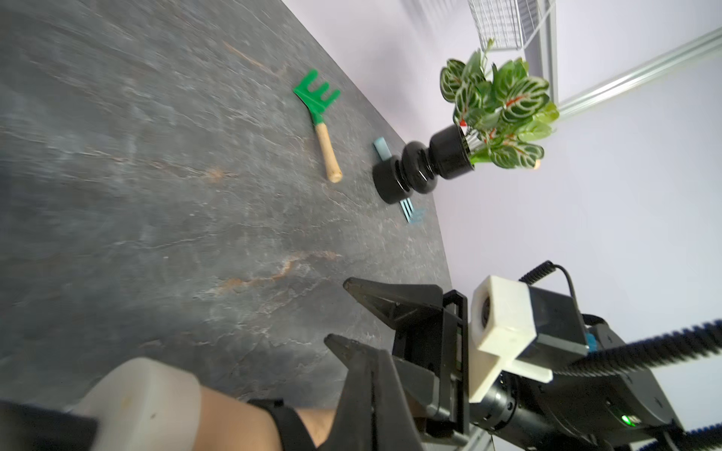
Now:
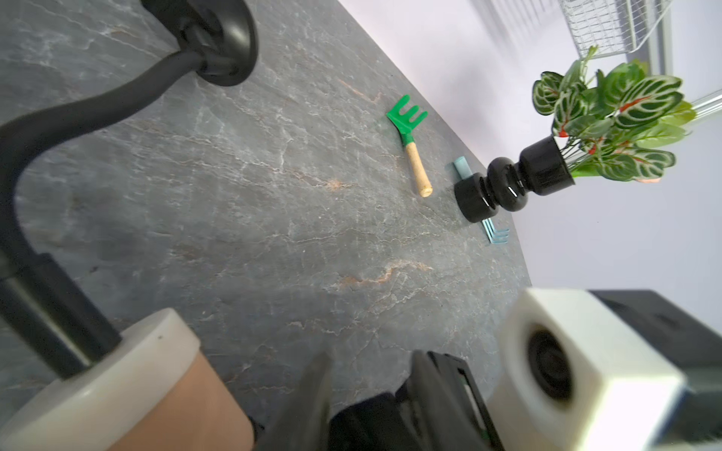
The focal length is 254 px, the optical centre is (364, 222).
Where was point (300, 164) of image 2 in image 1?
[163, 151]
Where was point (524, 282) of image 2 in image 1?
[438, 255]
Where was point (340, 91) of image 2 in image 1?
[228, 60]
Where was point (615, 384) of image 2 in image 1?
moved
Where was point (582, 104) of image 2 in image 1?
[477, 96]
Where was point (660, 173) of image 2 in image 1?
[533, 163]
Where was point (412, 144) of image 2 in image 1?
[322, 125]
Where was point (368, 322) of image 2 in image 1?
[257, 323]
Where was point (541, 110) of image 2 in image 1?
[447, 97]
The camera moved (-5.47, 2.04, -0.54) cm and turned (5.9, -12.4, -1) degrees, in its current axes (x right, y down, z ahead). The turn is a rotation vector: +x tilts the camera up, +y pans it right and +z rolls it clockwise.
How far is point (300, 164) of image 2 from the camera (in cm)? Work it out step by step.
Match in image 1: (163, 151)
Lens distortion: small
Without the rotation = (163, 151) rotated by (-5.9, 12.4, 1) degrees = (244, 183)
Parallax in x = 244 − 300 = -56 px
Pixels from centre = 244 − 364 = -120 px
Depth = (focal length × move right − pixels from centre × move ahead) / parallax = (254 × (-5.47) − (-120) × (-0.54)) / (-56) = (-1389.38 − 64.8) / (-56) = -1454.18 / (-56) = 26.0 cm
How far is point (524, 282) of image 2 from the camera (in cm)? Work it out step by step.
Match in image 1: (438, 255)
Lens distortion: small
Without the rotation = (438, 255) rotated by (-5.9, 12.4, 1) degrees = (504, 289)
Parallax in x = 504 − 524 = -20 px
Pixels from centre = 504 − 364 = 140 px
Depth = (focal length × move right − pixels from centre × move ahead) / parallax = (254 × (-5.47) − 140 × (-0.54)) / (-20) = (-1389.38 − (-75.6)) / (-20) = -1313.78 / (-20) = 65.7 cm
